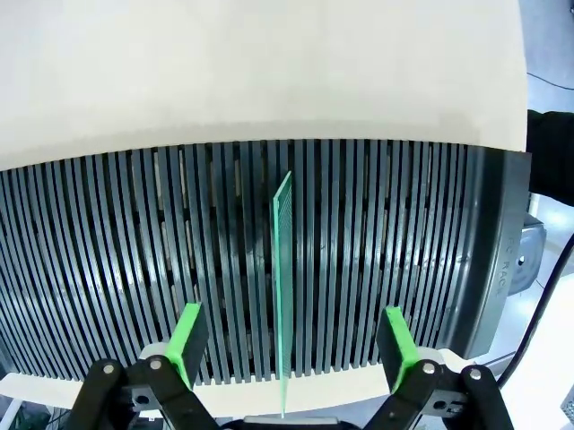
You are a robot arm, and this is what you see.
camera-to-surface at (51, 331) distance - 19.3 cm
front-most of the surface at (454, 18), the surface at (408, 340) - the surface at (408, 340)
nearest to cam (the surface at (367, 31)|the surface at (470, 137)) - the surface at (367, 31)
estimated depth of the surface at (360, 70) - 19.6 cm
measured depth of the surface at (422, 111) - 21.0 cm
